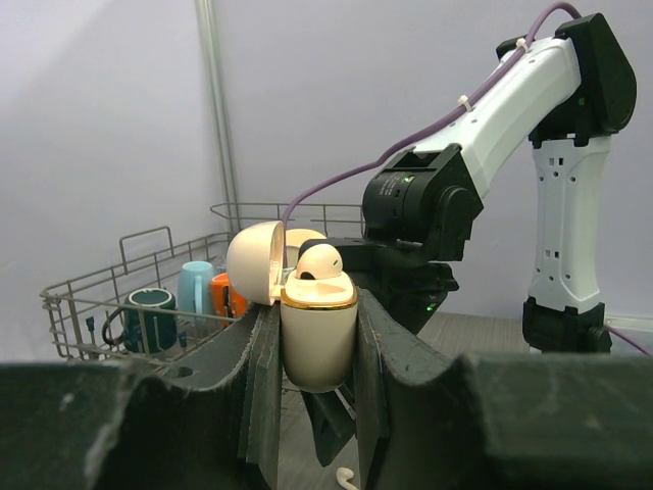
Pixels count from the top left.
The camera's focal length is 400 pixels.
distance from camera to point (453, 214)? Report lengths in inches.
Its depth is about 11.3 inches.
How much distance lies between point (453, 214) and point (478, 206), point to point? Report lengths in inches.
I get 1.4 inches.
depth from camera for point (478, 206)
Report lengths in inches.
Its depth is about 12.2 inches.
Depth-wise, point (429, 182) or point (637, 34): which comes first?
The nearer one is point (429, 182).
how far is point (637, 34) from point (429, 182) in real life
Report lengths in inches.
24.5 inches or so.
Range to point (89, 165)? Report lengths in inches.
Its depth is about 28.4 inches.
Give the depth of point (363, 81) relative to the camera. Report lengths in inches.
I'd estimate 33.1 inches.
